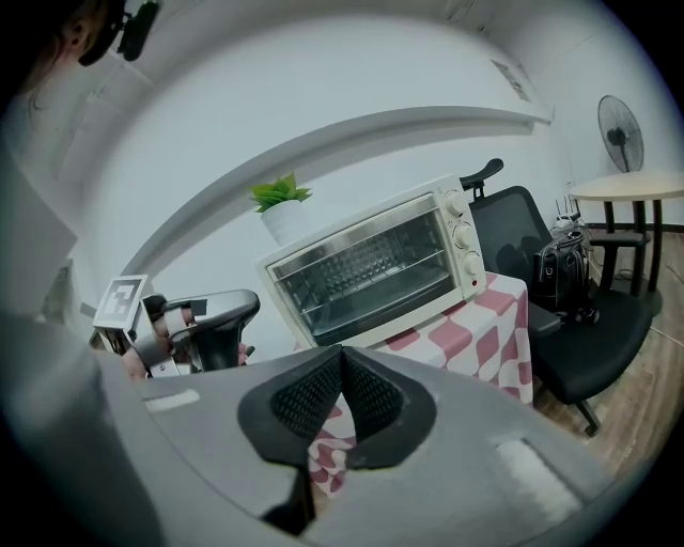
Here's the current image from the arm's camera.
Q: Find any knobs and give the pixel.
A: 462,231
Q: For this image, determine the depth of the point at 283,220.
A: 34.2 cm.
